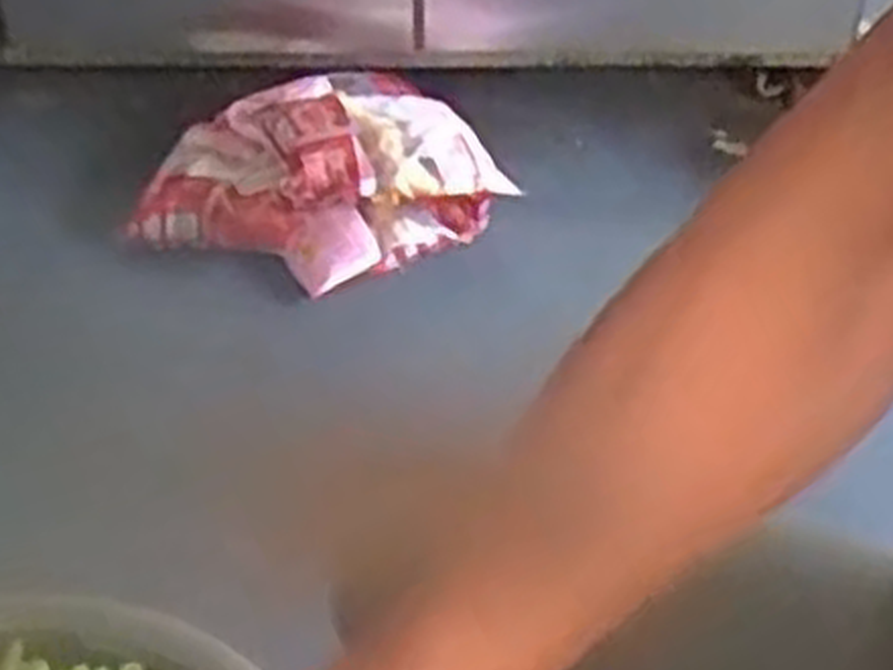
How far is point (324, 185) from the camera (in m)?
1.48
